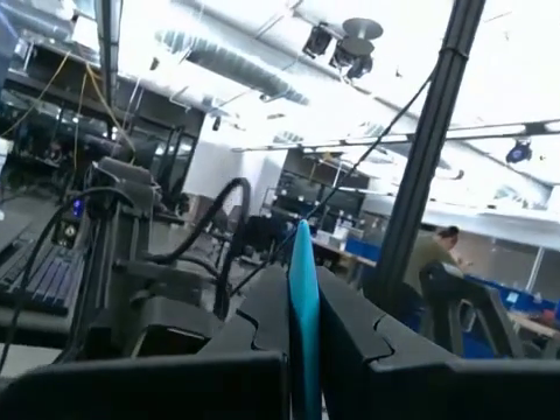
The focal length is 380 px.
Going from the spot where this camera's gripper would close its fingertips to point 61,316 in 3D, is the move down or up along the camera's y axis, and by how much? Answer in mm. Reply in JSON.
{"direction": "down", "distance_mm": 178}

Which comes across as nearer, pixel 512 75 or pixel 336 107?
pixel 512 75

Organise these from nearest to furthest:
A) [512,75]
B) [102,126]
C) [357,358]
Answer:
[357,358] < [512,75] < [102,126]

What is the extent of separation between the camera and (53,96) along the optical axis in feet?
15.362

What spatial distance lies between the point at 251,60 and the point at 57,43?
2.475 metres

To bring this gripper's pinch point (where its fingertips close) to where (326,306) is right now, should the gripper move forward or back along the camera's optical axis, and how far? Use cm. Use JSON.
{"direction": "back", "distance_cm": 2.9}

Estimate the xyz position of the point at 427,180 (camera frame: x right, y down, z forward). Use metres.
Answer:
(0.206, -0.041, 0.538)

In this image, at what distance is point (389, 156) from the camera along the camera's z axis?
5.142 metres

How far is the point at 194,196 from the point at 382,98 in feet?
8.827

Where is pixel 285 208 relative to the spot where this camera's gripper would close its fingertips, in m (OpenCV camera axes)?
(0.062, -0.042, 5.157)

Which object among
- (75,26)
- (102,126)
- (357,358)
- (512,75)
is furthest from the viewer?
(102,126)

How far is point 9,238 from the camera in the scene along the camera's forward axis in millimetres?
789

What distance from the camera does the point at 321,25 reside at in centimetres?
377.7

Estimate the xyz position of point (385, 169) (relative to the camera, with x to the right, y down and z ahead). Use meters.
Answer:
(1.405, -0.536, 5.118)

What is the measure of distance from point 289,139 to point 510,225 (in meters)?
3.136

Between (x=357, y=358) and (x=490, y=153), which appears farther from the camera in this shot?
(x=490, y=153)

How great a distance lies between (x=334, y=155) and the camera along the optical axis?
17.217ft

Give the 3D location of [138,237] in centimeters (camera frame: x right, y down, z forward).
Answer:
(-14.7, 2.9, 38.4)

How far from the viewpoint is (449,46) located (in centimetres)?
54.1

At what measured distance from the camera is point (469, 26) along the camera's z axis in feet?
1.767

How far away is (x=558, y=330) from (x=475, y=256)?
283.5 cm

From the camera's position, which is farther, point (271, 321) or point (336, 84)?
point (336, 84)

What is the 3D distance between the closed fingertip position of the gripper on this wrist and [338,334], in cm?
3.8

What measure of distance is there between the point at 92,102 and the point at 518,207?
5736 mm

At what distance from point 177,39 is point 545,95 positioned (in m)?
3.786

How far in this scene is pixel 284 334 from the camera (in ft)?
0.219

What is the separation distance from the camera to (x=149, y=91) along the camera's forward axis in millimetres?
5084
